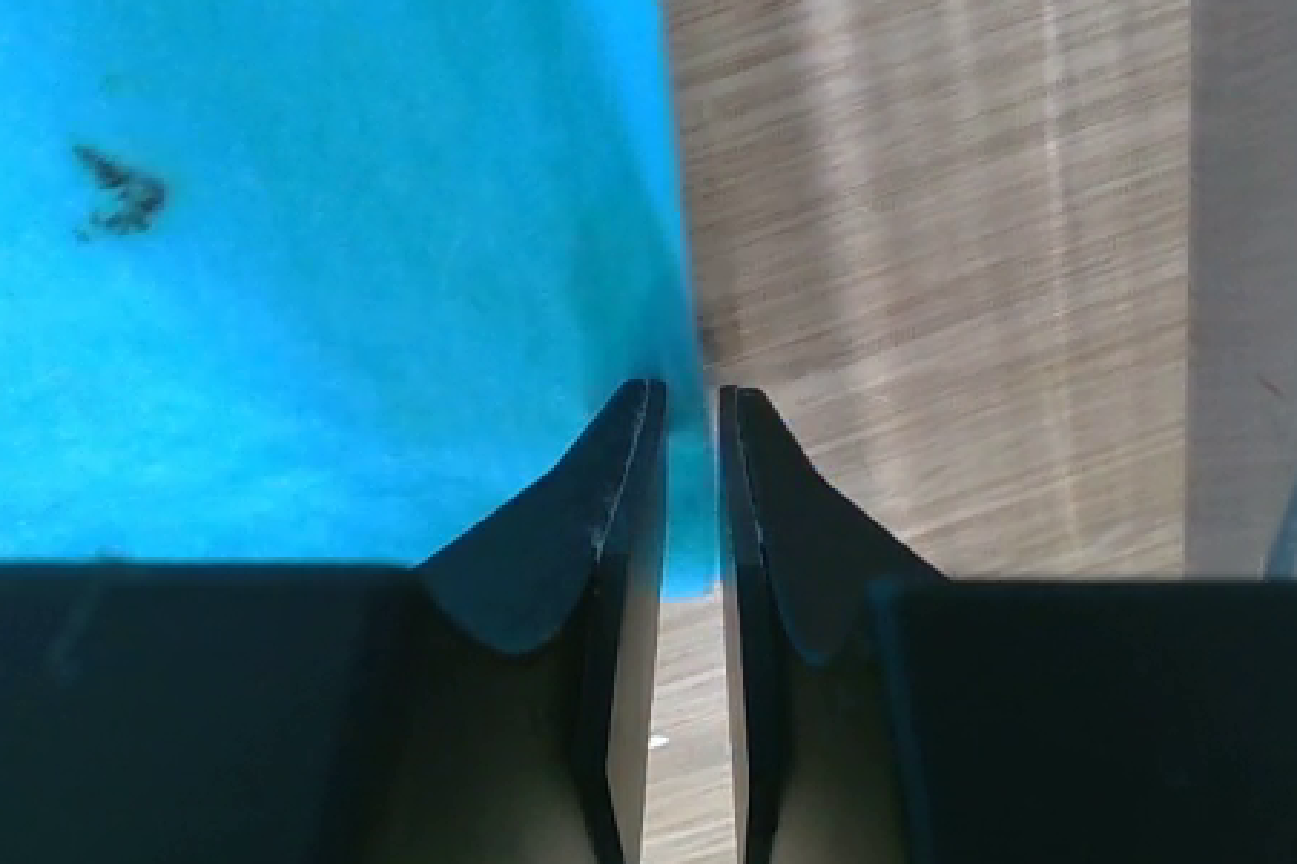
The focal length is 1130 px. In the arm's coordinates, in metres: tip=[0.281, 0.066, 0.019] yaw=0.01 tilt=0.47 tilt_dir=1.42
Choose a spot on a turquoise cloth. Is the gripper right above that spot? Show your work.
Turquoise cloth: pixel (233, 165)
Spot straight below the gripper: (684, 393)
Offset right in the picture ≈ -0.055 m
Offset up in the picture ≈ 0.035 m
Picture right, in the arm's axes = (cos(yaw), sin(yaw)) = (cos(0.01), sin(0.01)) = (1.000, 0.010)
Picture up, in the arm's axes = (-sin(yaw), cos(yaw)) = (-0.010, 1.000)
Move = offset right × picture right + offset up × picture up = -0.055 × (1.000, 0.010) + 0.035 × (-0.010, 1.000) = (-0.055, 0.034) m
New position = tip + move = (0.281, 0.066) + (-0.055, 0.034) = (0.226, 0.100) m
Length of the move = √((-0.055)² + 0.034²) = 0.065 m
Lined up (within 0.02 m)? 0.065 ≥ 0.02, so no
